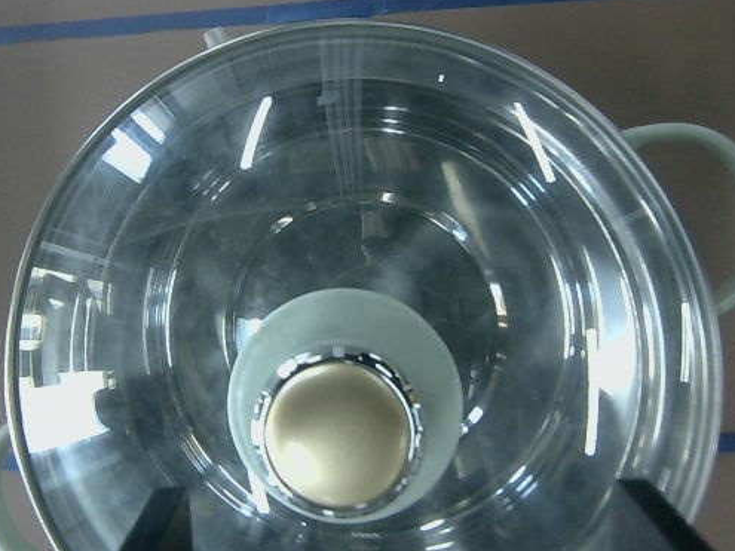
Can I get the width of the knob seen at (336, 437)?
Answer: 3.8 cm
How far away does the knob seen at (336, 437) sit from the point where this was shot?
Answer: 17.0 cm
